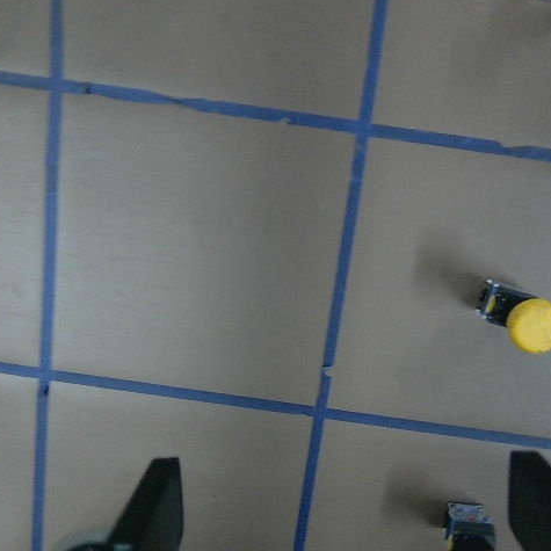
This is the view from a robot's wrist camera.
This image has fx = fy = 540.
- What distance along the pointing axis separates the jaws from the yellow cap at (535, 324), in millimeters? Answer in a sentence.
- In the pointing direction, the distance still to close between the jaws and the yellow cap at (535, 324) is 211 mm.
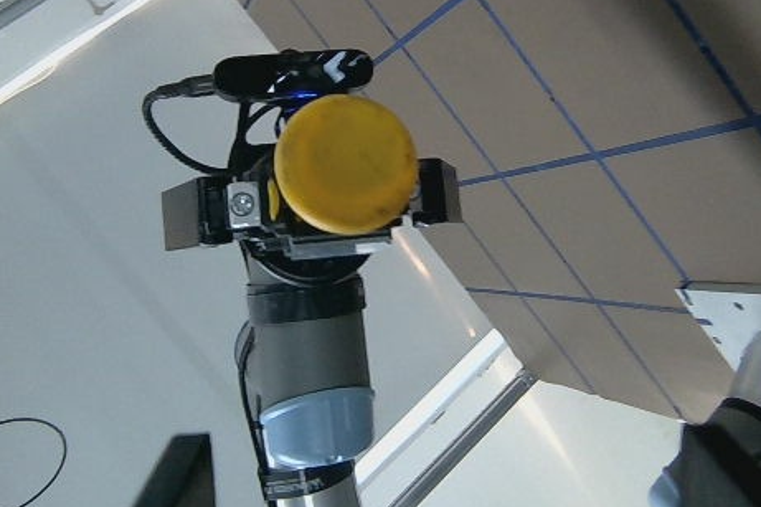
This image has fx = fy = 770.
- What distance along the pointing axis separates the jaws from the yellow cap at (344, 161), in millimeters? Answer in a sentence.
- In the pointing direction, the distance still to close between the jaws and the yellow cap at (344, 161) is 146 mm.
